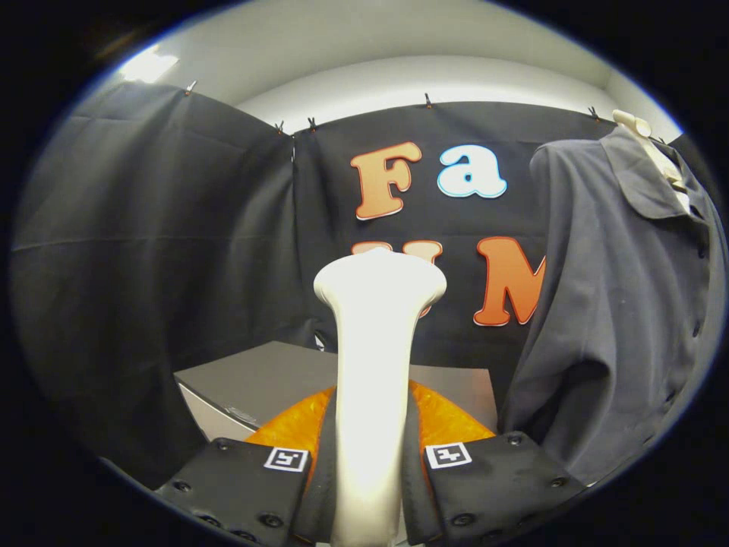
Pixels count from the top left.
Which is farther out, the point at (572, 222) or the point at (534, 301)? Answer: the point at (534, 301)
Which is farther out, the grey table near (272, 371) or the point at (314, 234)? Answer: the point at (314, 234)
Which is farther out, the point at (209, 403) or the point at (341, 130)? Answer: the point at (341, 130)
Which is farther out, the point at (237, 185) or the point at (304, 304)? Answer: the point at (304, 304)
how far is the grey table near (272, 371) from the point at (209, 403) in real life
A rough figure will do. Answer: 153 millimeters
